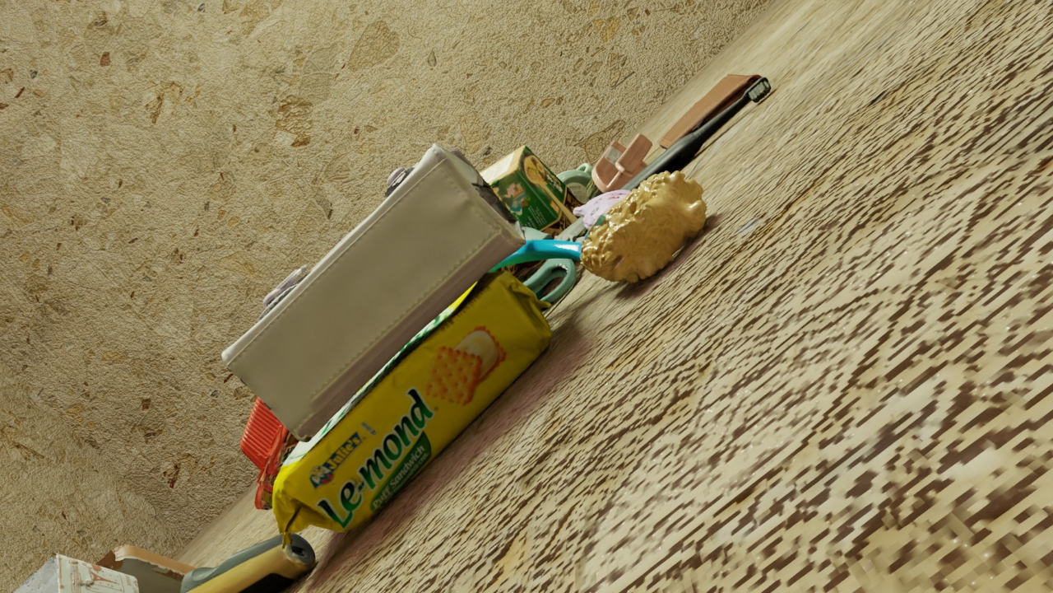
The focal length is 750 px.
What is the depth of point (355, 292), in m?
0.484
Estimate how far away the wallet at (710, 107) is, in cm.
85.4
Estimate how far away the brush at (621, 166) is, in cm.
92.3
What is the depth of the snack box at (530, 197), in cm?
83.2
